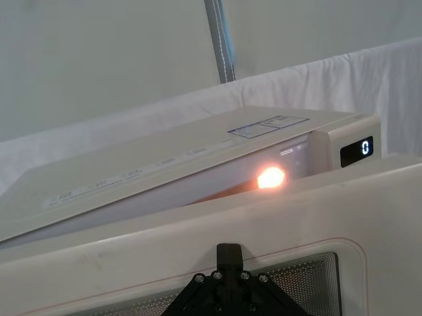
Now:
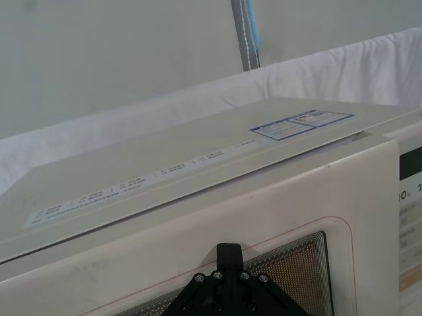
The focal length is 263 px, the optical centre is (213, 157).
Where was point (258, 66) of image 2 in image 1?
[234, 79]
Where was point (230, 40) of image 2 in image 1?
[208, 55]
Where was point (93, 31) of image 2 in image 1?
[81, 45]
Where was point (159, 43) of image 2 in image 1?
[143, 57]
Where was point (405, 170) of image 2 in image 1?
[345, 160]
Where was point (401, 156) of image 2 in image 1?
[341, 149]
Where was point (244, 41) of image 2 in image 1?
[221, 57]
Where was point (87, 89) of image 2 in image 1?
[75, 98]
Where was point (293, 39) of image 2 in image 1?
[265, 55]
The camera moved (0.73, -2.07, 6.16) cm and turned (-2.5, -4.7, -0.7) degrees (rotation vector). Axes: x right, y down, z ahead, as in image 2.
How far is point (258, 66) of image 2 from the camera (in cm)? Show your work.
Same point in image 1: (234, 79)
Lens distortion: small
Without the rotation = (234, 79) rotated by (2.5, 4.7, 0.7) degrees = (257, 66)
Parallax in x = 257 - 258 = -1 px, too small to triangulate
Depth by eye ≈ 77.3 cm
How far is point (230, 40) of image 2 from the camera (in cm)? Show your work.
Same point in image 1: (208, 55)
Lens distortion: small
Without the rotation = (208, 55) rotated by (2.5, 4.7, 0.7) degrees = (231, 41)
Parallax in x = 231 - 230 = 1 px, too small to triangulate
Depth by eye ≈ 74.1 cm
